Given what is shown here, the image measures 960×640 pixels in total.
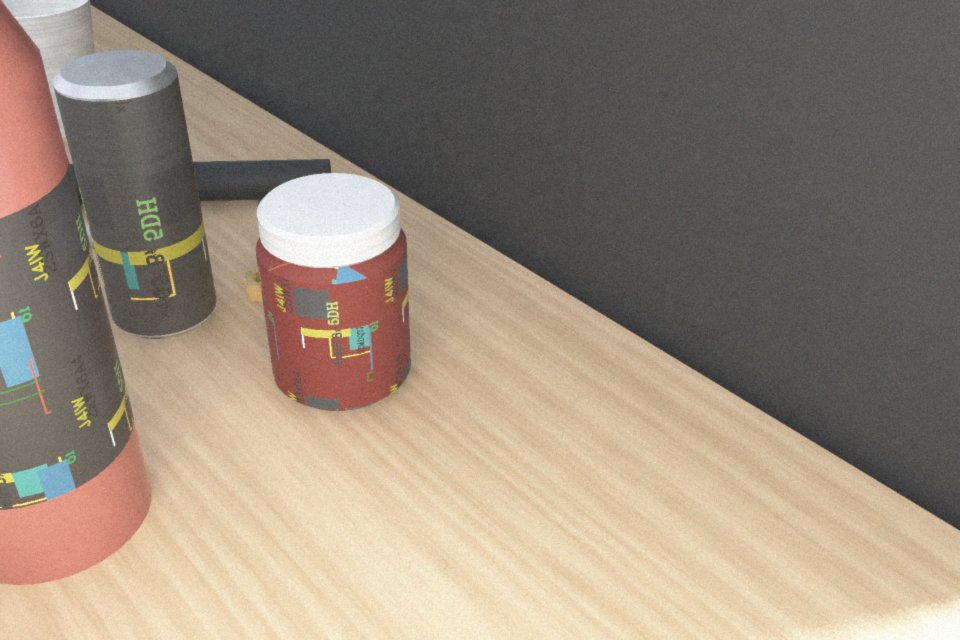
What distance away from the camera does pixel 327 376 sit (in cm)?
42.4

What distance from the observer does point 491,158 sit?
0.556 metres

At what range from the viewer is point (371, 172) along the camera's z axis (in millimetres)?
665

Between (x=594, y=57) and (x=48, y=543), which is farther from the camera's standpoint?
(x=594, y=57)

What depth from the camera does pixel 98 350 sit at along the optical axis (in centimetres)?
33.7

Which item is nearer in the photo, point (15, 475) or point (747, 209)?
point (15, 475)

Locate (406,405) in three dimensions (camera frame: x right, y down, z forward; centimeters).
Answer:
(-3.4, 4.0, 44.7)

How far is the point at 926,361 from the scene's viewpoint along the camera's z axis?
38.7cm

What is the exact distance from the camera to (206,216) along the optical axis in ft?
1.934

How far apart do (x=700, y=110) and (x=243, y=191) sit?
0.968 ft

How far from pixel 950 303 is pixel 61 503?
341mm

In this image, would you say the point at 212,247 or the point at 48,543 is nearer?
the point at 48,543

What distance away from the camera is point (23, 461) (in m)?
0.328

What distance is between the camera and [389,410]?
1.457 feet

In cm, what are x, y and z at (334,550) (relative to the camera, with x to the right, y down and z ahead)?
(-5.7, 9.0, 37.5)

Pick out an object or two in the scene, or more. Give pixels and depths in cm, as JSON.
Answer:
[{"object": "can", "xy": [138, 189], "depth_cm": 43.4}]

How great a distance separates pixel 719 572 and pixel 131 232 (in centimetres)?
30.0

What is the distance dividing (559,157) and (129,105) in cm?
21.7
